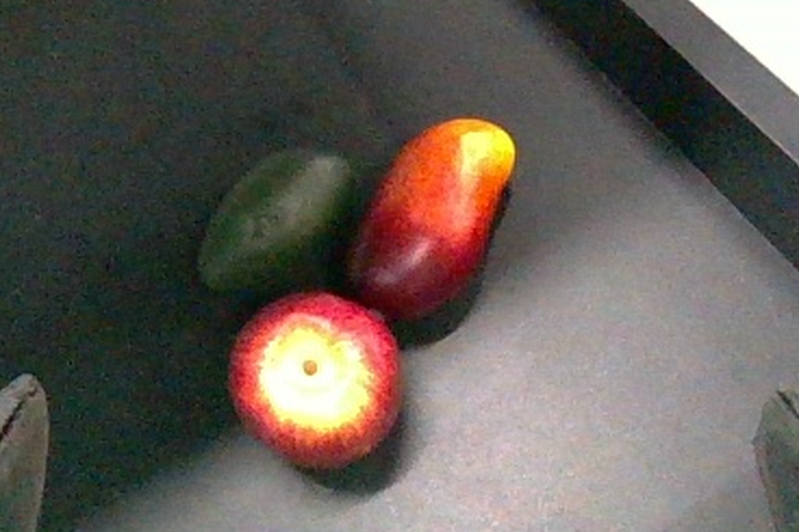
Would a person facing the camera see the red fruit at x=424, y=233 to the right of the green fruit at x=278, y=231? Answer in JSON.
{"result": "no"}
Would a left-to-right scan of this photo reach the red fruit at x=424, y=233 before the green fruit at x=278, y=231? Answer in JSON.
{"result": "no"}
